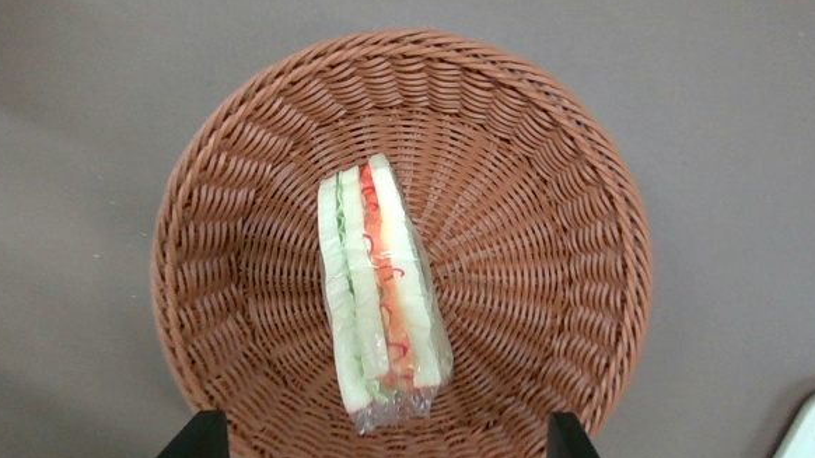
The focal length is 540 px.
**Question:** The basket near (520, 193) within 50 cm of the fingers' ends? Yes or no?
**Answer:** Yes.

